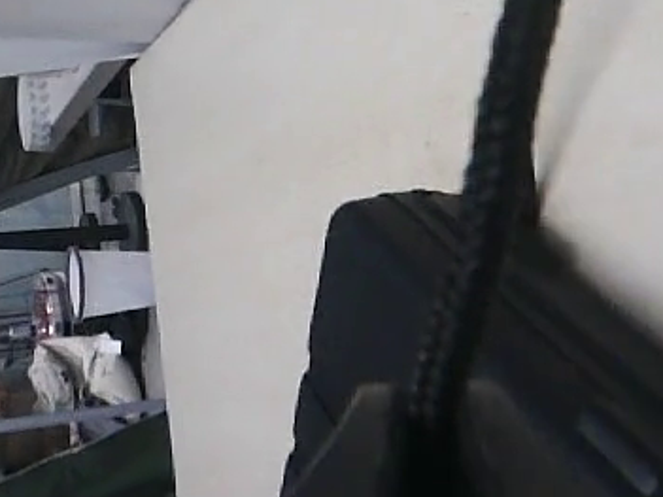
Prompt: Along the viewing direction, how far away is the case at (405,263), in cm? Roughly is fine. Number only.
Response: 28

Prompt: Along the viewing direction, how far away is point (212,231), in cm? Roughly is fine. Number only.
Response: 61

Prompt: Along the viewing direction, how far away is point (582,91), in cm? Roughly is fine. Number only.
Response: 28

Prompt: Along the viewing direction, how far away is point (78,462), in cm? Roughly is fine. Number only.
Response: 103

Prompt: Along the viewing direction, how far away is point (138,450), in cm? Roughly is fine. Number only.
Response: 105

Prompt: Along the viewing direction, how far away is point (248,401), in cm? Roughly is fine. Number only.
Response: 57

